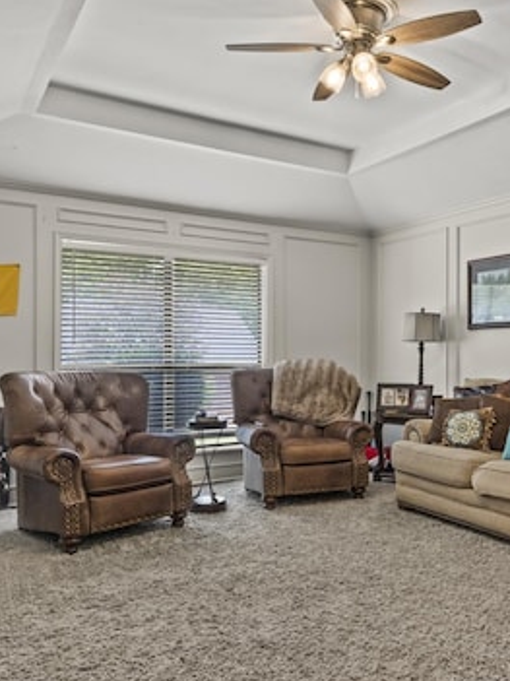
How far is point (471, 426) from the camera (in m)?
4.539
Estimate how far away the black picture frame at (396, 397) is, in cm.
584.8
